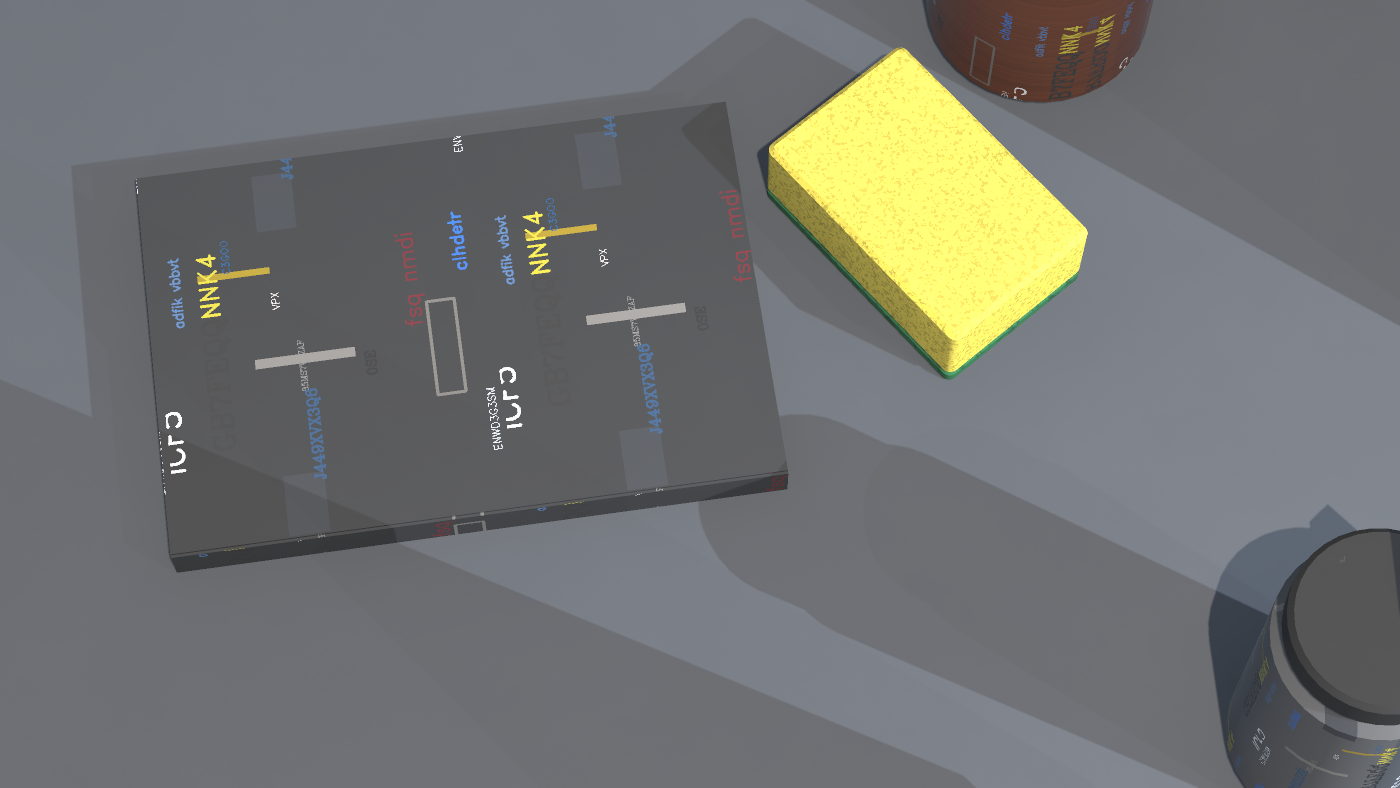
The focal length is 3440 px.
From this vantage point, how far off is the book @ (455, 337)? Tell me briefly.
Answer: About 1.26 metres from the camera.
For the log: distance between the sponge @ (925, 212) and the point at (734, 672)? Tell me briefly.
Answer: About 0.18 metres apart.
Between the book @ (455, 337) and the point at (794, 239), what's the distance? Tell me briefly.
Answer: They're about 0.13 metres apart.
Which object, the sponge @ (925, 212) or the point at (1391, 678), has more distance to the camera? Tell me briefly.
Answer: I'd go with the sponge @ (925, 212).
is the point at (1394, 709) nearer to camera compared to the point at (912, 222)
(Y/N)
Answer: Y
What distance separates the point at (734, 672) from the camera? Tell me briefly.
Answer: I'd say 1.22 metres.
